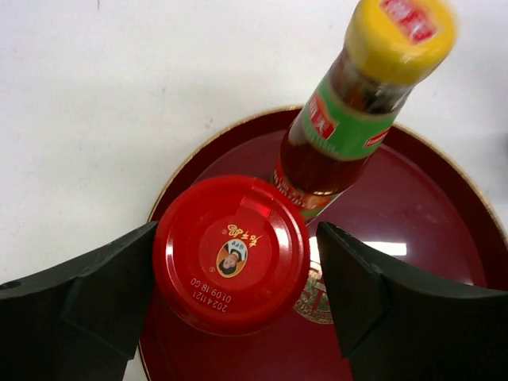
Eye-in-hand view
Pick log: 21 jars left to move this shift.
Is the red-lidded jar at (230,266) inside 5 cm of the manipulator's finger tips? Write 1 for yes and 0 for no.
1
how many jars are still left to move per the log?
21 jars
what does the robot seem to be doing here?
It looks to be picking up or placing a condiment jar on a dark red round tray.
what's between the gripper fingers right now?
A jar with a round red lid sits between the black fingers, though firm contact isn't clear.
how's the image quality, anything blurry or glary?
Lighting is decent, but the image is a bit soft and there's some glare on the shiny red surfaces.
